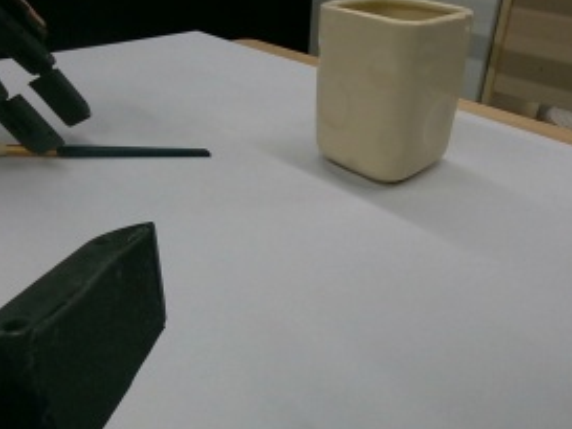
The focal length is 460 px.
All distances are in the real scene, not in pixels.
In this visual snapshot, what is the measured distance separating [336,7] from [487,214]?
0.159 m

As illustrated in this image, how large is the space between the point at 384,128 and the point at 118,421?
20.8 cm

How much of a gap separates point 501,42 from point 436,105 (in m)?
1.287

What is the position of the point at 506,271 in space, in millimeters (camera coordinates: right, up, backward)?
(117, -30, -231)

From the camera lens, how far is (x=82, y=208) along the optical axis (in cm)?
28.7

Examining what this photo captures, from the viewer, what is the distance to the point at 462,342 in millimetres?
192

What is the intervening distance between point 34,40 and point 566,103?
1.407 metres

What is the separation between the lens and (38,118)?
320 mm

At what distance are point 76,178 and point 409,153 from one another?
0.730 ft

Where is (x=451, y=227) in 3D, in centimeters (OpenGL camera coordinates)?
(10.0, -0.8, -26.5)

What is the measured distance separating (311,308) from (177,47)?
0.517 m

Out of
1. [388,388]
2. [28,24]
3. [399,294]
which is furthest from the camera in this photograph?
[28,24]

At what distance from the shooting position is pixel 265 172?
324 mm

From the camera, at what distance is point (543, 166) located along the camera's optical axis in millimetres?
333

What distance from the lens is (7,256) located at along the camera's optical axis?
0.249 m

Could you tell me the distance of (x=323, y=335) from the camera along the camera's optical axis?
197 mm

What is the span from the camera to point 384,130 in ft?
0.920

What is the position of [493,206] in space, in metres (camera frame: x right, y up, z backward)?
(0.135, 0.005, -0.284)

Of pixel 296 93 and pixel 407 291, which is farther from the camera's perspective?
pixel 296 93

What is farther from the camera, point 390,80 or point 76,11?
point 76,11

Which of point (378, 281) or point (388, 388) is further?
point (378, 281)

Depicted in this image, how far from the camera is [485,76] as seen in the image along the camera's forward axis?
1400 millimetres

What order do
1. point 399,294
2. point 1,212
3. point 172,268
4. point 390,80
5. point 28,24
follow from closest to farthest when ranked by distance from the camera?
point 399,294 < point 172,268 < point 390,80 < point 1,212 < point 28,24
